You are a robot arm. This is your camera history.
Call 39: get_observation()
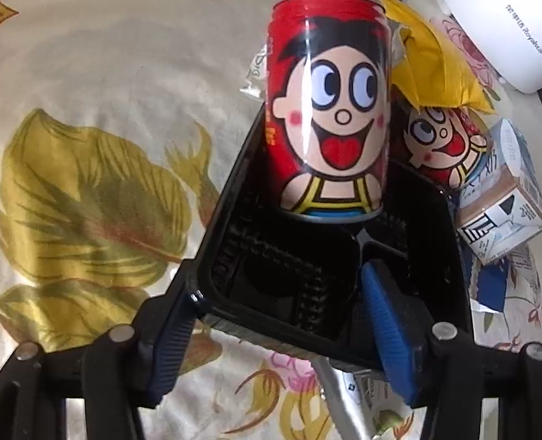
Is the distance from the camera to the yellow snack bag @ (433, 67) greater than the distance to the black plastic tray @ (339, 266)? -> Yep
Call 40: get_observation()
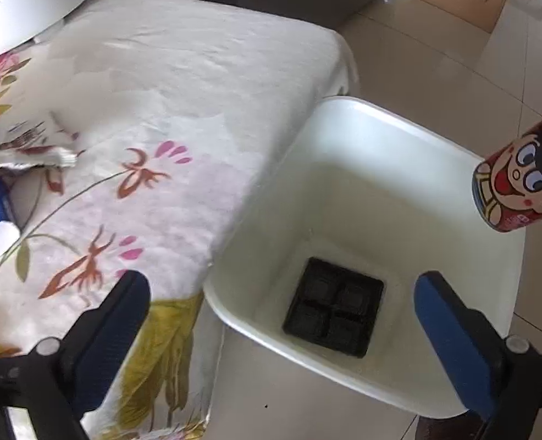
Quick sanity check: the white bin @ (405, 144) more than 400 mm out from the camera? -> Nope
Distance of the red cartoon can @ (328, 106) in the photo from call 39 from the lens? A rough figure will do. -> 108 mm from the camera.
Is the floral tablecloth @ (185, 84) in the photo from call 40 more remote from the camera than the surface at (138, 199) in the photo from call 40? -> Yep
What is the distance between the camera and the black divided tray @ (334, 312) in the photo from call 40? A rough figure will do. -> Around 437 mm.
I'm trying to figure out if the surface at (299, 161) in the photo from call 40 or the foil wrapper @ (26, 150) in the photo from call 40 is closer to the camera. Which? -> Going with the foil wrapper @ (26, 150) in the photo from call 40.
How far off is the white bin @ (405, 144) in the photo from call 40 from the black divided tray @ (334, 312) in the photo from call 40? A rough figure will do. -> My estimate is 247 mm.
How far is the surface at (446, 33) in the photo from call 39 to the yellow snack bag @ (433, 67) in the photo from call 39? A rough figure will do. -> Best guess: 186 mm.
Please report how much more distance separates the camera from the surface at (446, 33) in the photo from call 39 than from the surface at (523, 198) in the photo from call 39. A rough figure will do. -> Something like 143 mm.
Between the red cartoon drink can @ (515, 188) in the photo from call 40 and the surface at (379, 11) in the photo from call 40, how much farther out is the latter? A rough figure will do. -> Just about 685 mm.
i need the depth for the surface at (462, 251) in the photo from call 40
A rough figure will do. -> Approximately 328 mm.
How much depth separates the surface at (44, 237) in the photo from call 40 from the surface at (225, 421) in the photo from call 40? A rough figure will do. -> The surface at (225, 421) in the photo from call 40 is 222 mm farther back.
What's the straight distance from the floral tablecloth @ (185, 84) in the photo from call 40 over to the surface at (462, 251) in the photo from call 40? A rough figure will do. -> My estimate is 322 mm.
